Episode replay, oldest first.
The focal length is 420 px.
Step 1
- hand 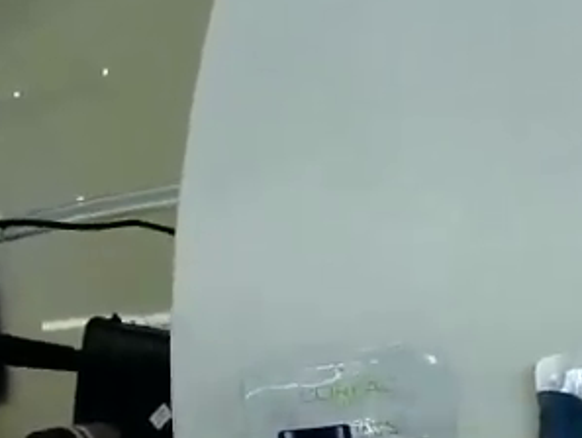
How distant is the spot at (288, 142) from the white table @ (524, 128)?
~11.2 cm

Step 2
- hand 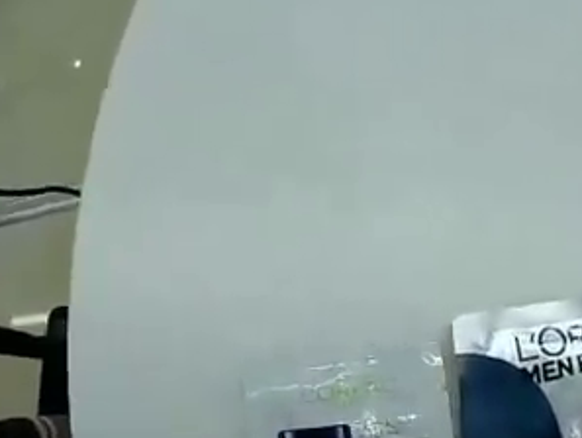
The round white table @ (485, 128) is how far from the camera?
~15.9 cm

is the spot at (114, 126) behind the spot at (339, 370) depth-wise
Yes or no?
Yes

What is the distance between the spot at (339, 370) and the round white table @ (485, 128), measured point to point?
~11.5 cm

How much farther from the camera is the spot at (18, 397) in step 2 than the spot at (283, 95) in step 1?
60.4 cm

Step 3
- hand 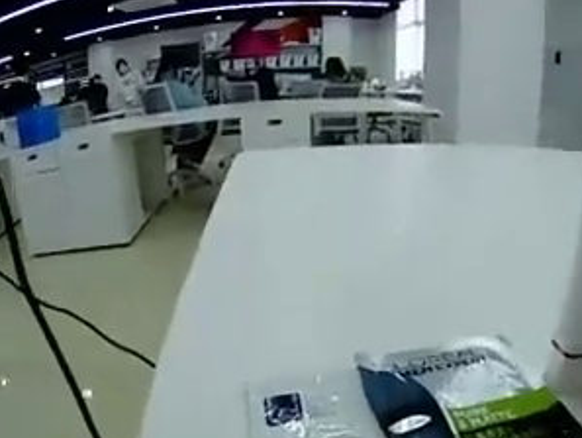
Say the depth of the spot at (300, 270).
~39.9 cm

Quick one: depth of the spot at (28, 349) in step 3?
~150.3 cm

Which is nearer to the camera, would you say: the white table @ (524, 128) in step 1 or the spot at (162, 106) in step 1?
The white table @ (524, 128) in step 1

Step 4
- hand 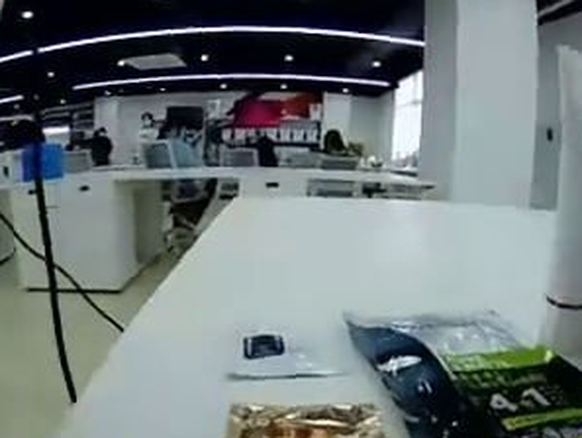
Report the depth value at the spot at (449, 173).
~267.5 cm

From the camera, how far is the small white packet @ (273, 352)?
~21.5 cm

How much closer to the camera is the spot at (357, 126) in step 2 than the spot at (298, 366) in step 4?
4.0 cm

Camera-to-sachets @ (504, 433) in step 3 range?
~18.5 cm

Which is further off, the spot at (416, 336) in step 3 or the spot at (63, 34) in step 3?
The spot at (63, 34) in step 3

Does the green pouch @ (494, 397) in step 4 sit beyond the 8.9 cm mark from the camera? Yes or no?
Yes

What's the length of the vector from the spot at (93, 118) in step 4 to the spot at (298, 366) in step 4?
~583.2 cm

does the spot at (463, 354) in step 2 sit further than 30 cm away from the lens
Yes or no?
No

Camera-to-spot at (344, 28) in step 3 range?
~506.0 cm

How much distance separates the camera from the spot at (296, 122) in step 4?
~524.4 cm

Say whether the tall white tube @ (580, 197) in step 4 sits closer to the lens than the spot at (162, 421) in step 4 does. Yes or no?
No

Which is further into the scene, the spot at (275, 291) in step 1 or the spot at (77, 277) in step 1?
The spot at (77, 277) in step 1

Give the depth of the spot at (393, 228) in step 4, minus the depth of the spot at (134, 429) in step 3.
-49.7 cm

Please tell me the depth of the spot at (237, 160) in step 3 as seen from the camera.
~93.5 cm

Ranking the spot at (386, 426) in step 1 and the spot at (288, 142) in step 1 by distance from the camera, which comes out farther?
The spot at (288, 142) in step 1

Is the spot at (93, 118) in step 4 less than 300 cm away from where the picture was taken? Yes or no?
No

